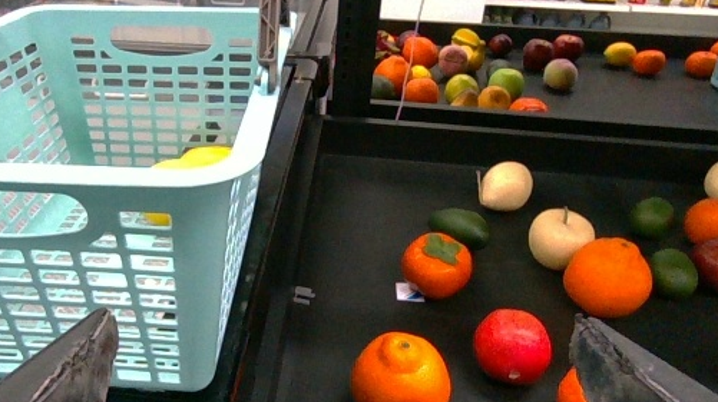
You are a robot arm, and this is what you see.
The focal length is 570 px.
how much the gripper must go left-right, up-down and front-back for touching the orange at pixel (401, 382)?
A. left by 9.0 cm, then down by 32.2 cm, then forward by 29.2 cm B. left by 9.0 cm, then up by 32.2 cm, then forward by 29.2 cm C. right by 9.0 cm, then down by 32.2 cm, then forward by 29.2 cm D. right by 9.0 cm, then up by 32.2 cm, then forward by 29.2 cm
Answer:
C.
